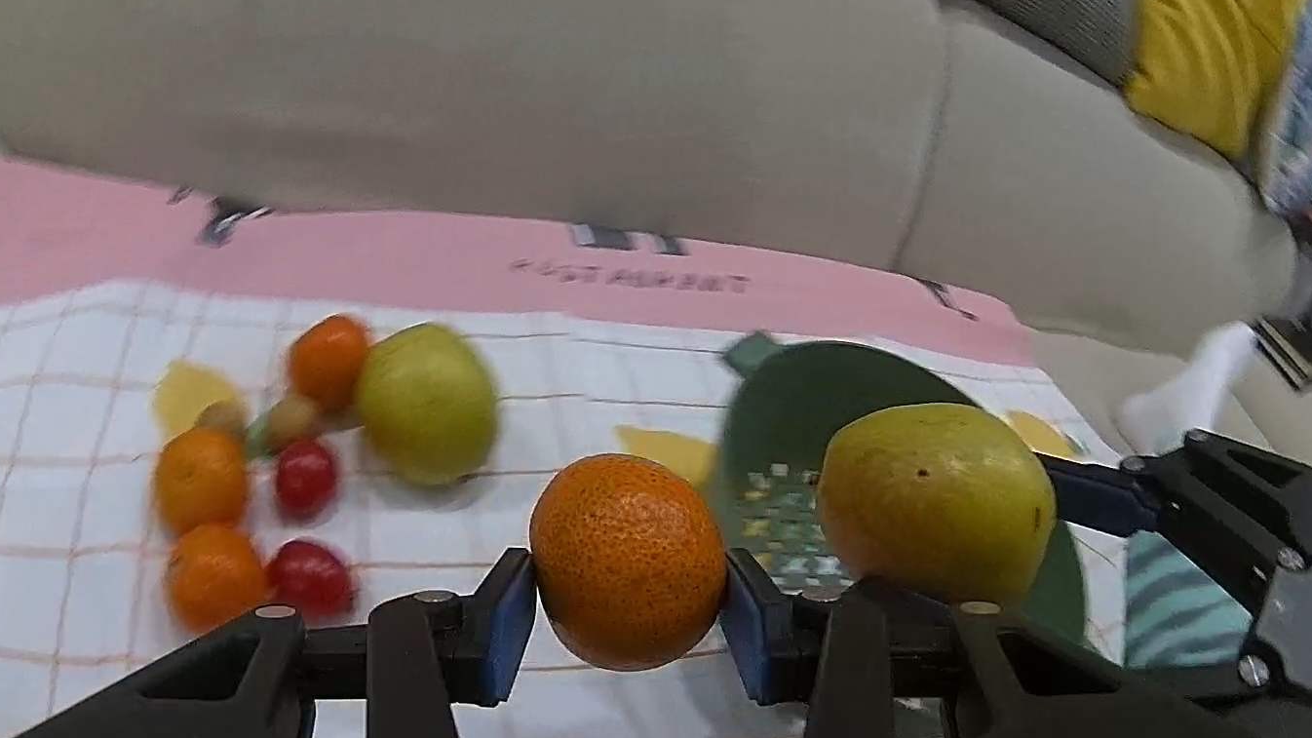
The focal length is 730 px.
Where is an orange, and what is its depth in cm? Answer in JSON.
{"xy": [628, 545], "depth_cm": 12.6}
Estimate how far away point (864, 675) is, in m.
0.080
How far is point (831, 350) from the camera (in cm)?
33.3
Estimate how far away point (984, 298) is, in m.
0.629
